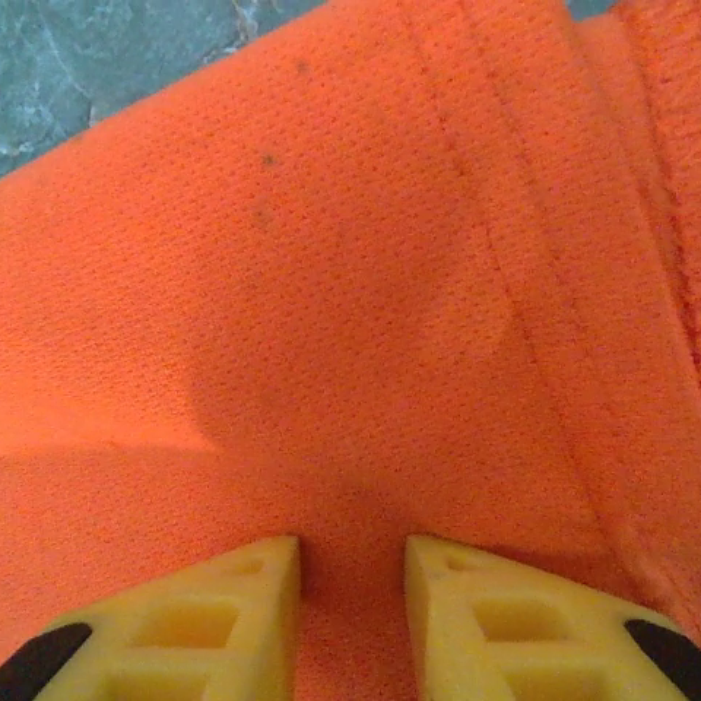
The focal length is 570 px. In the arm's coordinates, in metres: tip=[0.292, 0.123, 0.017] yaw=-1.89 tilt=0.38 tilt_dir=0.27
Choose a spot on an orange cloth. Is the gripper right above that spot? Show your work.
Orange cloth: pixel (454, 269)
Spot straight below the gripper: (357, 560)
Error right in the picture ≈ 0.015 m
Error up in the picture ≈ 0.047 m
Picture right, in the arm's axes = (cos(yaw), sin(yaw)) = (cos(-1.89), sin(-1.89)) = (-0.314, -0.949)
Picture up, in the arm's axes = (-sin(yaw), cos(yaw)) = (0.949, -0.314)
Move = error right × picture right + error up × picture up = 0.015 × (-0.314, -0.949) + 0.047 × (0.949, -0.314) = (0.040, -0.029) m
New position = tip + move = (0.292, 0.123) + (0.040, -0.029) = (0.332, 0.094) m
Length of the move = √(0.040² + (-0.029)²) = 0.049 m
Lined up (within 0.02 m)? 0.049 ≥ 0.02, so no
